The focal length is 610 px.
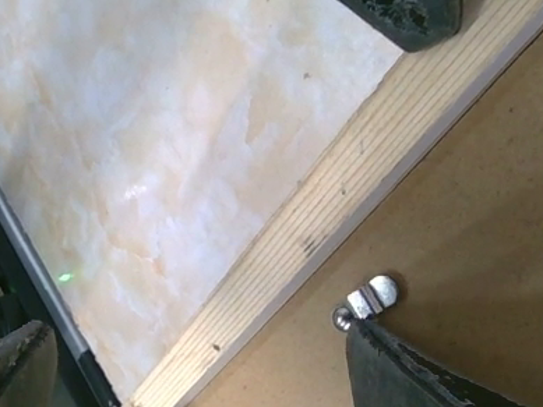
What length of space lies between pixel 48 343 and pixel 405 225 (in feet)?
0.285

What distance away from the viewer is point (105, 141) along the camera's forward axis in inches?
9.05

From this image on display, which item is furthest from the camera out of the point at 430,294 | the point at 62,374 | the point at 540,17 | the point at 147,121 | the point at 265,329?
the point at 62,374

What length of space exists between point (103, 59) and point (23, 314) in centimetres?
12.8

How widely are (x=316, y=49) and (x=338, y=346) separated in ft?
0.256

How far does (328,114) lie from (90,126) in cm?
11.3

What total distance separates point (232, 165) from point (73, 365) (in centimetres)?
13.7

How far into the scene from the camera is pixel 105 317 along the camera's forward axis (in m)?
0.246

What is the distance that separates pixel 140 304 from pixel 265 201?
0.080 meters

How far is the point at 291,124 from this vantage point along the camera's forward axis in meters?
0.172

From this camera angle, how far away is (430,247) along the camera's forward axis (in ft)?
0.449

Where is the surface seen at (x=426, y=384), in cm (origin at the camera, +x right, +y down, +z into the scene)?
(2.6, 3.1, 10.2)

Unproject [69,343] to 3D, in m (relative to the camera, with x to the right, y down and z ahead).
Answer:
(-0.093, 0.064, 0.266)

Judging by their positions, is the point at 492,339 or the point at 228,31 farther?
the point at 228,31

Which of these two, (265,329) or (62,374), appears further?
(62,374)

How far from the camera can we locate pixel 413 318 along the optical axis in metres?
0.141

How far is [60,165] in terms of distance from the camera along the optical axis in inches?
9.97

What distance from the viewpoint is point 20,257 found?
28.5cm

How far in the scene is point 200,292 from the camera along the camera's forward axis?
205 millimetres

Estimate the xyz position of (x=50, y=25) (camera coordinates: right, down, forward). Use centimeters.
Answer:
(-9.0, -7.2, 24.4)

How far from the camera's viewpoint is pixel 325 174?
0.142 metres

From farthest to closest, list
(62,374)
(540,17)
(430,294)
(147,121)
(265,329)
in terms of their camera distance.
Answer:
(62,374)
(147,121)
(265,329)
(430,294)
(540,17)

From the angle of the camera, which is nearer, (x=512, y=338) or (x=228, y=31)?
(x=512, y=338)
